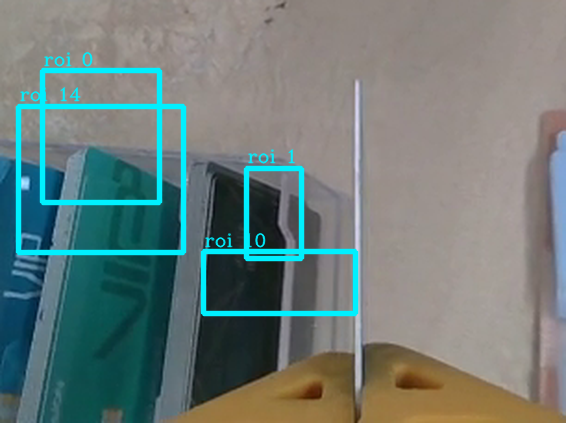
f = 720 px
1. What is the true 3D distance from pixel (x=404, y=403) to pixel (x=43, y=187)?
19.6 cm.
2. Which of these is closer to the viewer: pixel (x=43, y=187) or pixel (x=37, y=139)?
Pixel (x=43, y=187).
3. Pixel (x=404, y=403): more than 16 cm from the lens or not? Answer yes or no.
No.
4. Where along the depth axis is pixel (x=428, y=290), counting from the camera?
27.4 cm.
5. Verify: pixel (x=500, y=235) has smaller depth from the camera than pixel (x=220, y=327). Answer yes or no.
No.
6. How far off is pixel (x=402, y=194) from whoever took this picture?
28.6 cm.
